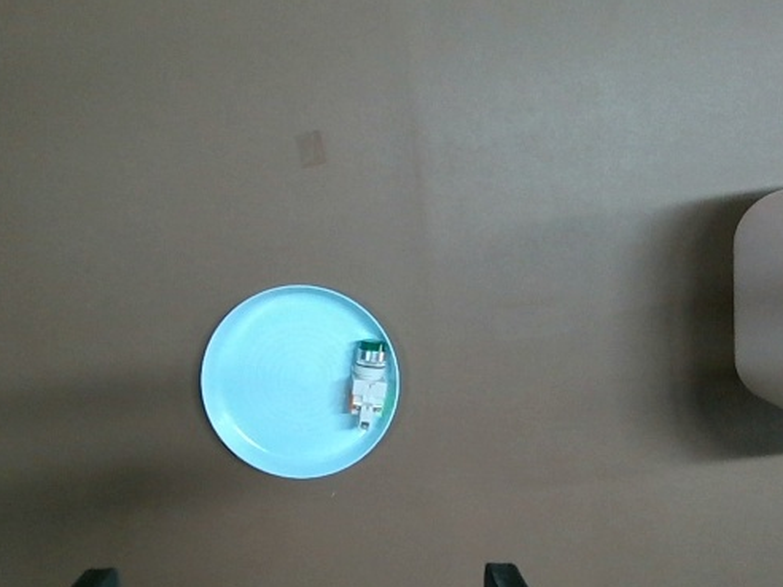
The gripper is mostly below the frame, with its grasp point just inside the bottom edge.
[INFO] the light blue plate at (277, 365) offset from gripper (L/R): 5 cm left
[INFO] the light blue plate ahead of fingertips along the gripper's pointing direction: 43 cm
